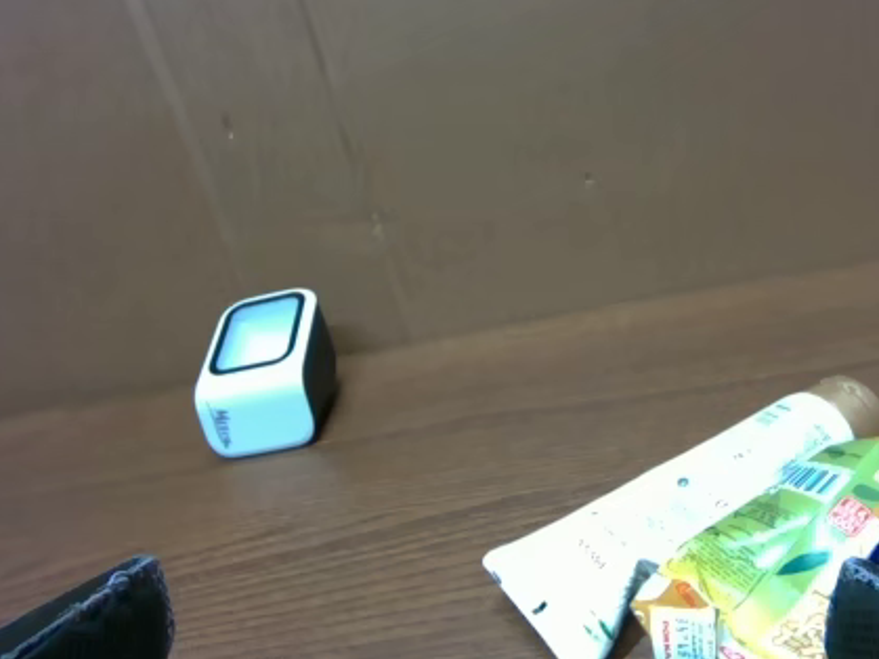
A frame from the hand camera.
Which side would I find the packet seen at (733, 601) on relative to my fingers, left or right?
Right.
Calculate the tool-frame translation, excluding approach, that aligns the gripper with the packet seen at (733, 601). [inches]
Right 3.5in, down 4.9in.
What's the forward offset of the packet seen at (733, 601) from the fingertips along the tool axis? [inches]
Approx. 4.8in.
